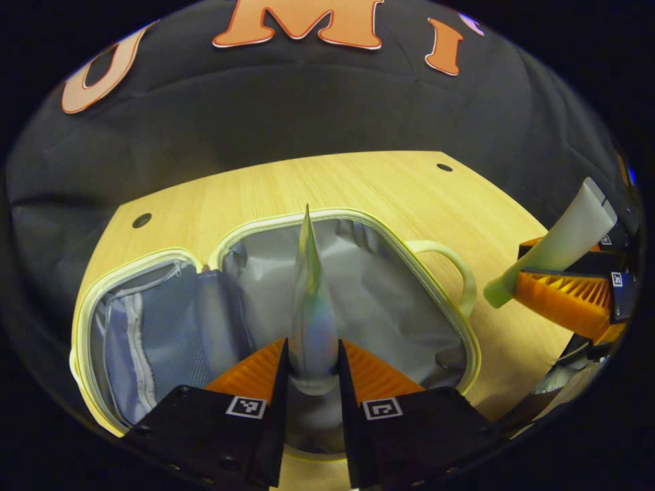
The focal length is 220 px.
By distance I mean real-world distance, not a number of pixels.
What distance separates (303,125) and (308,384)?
0.52 m

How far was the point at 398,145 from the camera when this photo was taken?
54.7 centimetres

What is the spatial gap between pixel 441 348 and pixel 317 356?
143 mm

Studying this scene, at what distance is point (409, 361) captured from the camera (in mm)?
179

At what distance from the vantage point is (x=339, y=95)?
37.5cm

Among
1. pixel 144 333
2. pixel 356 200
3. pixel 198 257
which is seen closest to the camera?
pixel 144 333

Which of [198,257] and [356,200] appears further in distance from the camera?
[356,200]

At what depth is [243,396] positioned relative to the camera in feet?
0.22

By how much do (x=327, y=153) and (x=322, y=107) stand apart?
0.15m

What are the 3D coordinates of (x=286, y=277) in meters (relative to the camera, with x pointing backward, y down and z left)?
(-0.258, 0.044, 0.049)

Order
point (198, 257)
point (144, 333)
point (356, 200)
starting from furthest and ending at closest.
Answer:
point (356, 200), point (198, 257), point (144, 333)

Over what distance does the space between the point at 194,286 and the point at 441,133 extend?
0.75 metres

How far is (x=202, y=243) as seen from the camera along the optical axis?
11.98 inches

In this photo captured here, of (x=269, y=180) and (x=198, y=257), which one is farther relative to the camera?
(x=269, y=180)

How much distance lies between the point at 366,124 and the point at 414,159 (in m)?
0.18

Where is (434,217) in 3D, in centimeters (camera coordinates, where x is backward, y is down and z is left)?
(-36.5, -6.0, -20.1)

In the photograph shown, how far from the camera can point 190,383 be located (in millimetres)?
134

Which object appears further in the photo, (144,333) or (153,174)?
(153,174)

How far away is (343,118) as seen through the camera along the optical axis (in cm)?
43.2

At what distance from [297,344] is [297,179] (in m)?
0.40

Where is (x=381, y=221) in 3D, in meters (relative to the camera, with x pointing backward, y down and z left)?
(-0.249, -0.032, -0.065)

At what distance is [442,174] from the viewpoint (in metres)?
0.49

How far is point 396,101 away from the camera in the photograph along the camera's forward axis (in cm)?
41.5
